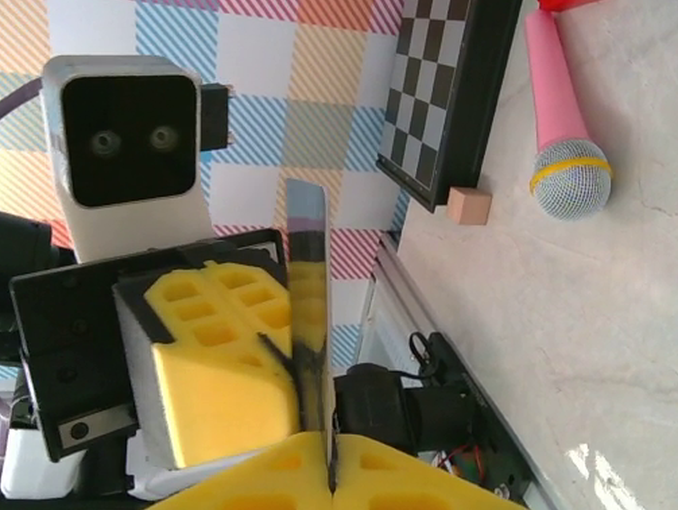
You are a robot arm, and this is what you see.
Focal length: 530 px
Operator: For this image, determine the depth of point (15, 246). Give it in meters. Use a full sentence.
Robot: The distance from the camera to point (15, 246) is 0.221 m.
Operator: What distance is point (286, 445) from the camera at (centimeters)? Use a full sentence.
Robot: The z-distance from the camera to point (286, 445) is 8.3 cm.
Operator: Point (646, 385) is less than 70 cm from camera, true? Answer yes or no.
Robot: Yes
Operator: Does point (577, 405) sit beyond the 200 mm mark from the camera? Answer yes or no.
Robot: Yes
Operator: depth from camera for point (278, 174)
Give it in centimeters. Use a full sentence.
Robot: Along the camera's viewing axis, point (278, 174) is 68.7 cm out.
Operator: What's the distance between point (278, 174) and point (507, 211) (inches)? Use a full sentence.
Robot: Taking depth into account, point (278, 174) and point (507, 211) are 12.4 in apart.
